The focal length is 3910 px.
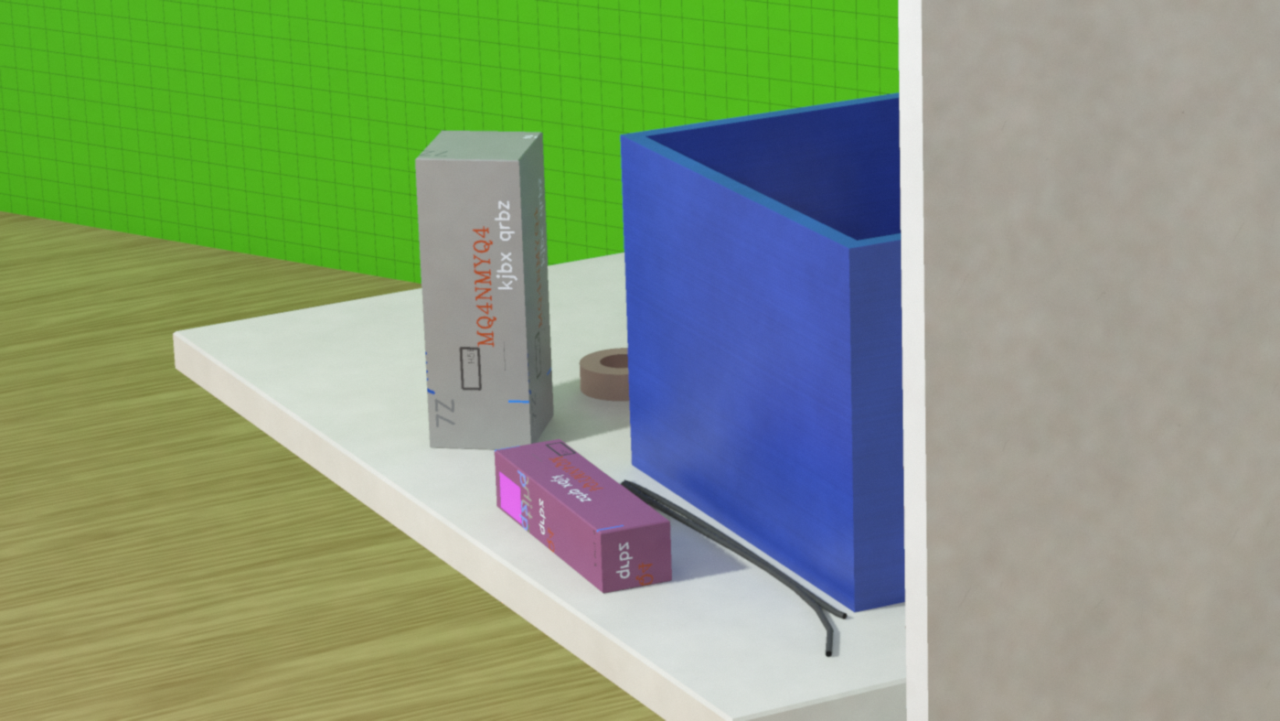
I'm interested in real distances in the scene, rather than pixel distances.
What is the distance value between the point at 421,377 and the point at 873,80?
2456 millimetres

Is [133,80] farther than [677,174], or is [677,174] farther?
[133,80]

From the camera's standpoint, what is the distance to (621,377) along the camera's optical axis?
264.6 centimetres

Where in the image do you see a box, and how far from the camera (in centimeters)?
[485,289], 252.9 centimeters

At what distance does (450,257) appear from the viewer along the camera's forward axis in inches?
99.47

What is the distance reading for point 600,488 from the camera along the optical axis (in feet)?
7.780

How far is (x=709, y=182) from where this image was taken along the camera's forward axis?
2.353 meters

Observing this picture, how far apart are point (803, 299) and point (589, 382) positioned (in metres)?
0.419

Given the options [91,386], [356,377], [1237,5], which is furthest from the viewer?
[91,386]

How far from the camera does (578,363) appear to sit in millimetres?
2733

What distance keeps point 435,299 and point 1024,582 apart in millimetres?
719

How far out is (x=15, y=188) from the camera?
19.851 feet

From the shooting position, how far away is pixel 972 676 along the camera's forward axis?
191.1 centimetres

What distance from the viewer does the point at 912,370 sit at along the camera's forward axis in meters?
1.861

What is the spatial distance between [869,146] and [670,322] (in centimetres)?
19.6

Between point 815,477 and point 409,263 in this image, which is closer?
point 815,477

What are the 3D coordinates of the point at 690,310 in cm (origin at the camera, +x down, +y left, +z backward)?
(-3.1, -3.1, -240.6)

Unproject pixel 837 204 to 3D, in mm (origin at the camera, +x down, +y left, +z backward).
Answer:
(-101, -127, -2529)
